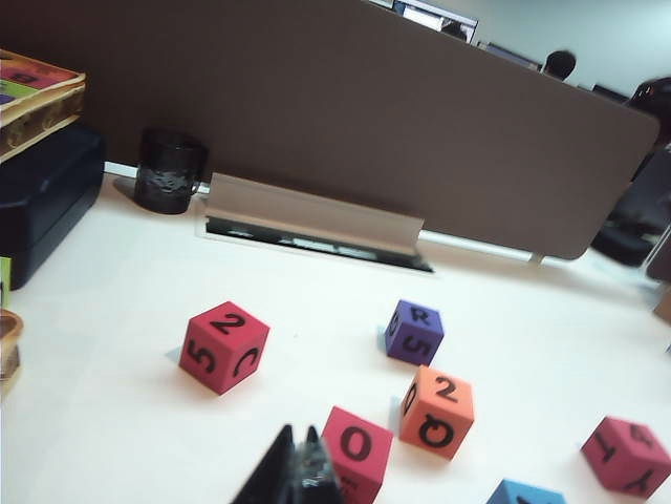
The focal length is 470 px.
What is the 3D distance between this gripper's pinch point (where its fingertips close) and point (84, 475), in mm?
289

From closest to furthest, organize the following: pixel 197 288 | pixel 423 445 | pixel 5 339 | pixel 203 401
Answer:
pixel 5 339, pixel 203 401, pixel 423 445, pixel 197 288

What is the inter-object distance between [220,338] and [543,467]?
12.94 inches

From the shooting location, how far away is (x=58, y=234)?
1.644 feet

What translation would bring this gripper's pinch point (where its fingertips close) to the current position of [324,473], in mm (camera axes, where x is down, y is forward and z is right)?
(0, -13, 6)

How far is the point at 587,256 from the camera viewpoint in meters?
1.194

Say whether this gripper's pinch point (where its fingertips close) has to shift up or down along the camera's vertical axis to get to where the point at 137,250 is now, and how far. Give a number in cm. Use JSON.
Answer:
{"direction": "up", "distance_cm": 4.1}

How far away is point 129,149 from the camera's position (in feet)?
2.281

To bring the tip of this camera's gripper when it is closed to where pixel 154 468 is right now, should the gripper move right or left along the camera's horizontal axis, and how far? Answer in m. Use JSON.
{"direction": "left", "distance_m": 0.122}

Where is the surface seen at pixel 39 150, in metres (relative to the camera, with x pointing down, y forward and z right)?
(-0.107, 0.498, -0.318)

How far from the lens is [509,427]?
496 mm

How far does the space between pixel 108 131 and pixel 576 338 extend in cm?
76.0

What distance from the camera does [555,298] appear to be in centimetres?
86.9

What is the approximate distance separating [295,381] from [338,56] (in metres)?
0.469

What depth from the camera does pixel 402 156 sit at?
2.618 feet

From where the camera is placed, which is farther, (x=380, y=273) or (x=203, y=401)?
(x=380, y=273)

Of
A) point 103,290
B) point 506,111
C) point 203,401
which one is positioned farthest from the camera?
point 506,111

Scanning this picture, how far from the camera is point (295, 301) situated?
22.67 inches

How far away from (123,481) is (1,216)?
9.45 inches

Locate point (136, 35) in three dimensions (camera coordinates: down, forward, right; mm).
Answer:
(-281, 617, -268)

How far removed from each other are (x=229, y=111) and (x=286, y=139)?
94mm

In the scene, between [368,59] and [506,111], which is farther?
[506,111]

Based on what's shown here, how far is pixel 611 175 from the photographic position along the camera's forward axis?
920 mm

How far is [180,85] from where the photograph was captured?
0.662m

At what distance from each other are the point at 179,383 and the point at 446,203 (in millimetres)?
604

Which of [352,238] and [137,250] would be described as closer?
[137,250]

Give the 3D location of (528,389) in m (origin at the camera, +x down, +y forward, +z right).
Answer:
(0.163, 0.573, 0.221)
